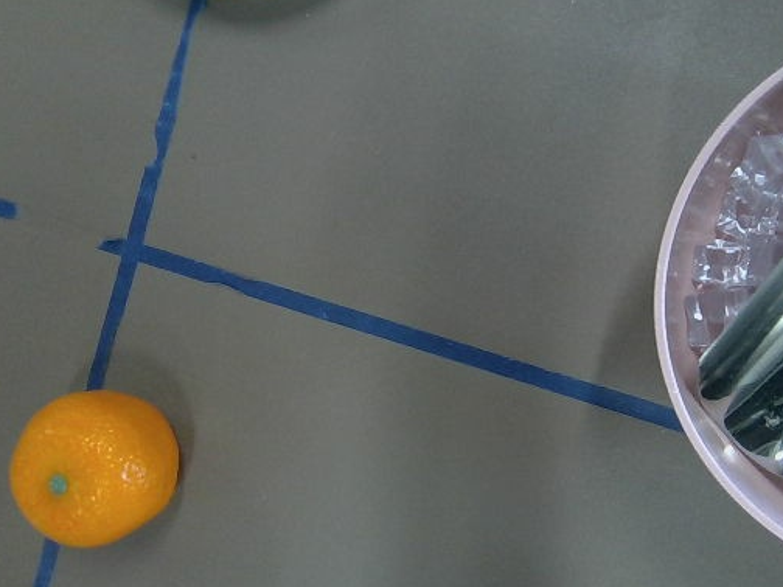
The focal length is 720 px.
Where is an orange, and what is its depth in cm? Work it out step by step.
Location: (95, 465)
Edge pixels: (93, 392), (93, 545)
Apparent size = 545 − 392 = 153 px
Actual size ≈ 7.5 cm
Depth = focal length × actual size ÷ apparent size = 720 × 7.5 ÷ 153 = 35.3 cm
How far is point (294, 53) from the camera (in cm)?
37.4
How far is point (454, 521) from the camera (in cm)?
36.9
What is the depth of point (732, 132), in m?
0.266
